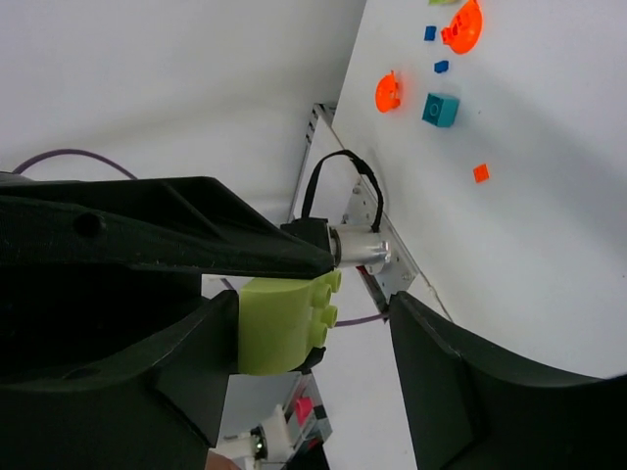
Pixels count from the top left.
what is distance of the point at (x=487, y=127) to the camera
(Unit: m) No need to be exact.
about 0.40 meters

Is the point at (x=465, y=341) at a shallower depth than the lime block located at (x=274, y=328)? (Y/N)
Y

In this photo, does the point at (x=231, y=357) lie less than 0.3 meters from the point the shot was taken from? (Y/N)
Y

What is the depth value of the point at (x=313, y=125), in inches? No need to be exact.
about 32 inches

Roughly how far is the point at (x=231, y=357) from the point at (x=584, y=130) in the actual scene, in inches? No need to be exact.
about 13 inches

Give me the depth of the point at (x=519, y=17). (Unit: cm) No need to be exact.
about 35 centimeters

